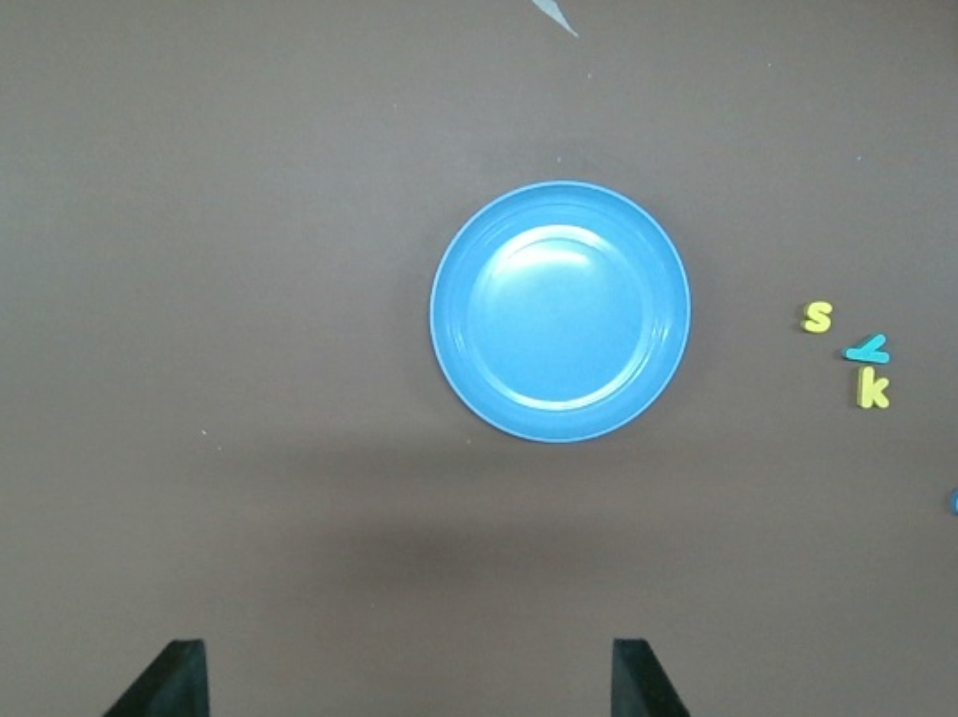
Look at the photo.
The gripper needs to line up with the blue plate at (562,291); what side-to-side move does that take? right 9.3 centimeters
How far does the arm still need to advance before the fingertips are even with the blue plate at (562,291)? about 38.0 centimeters
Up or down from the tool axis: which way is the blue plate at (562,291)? up
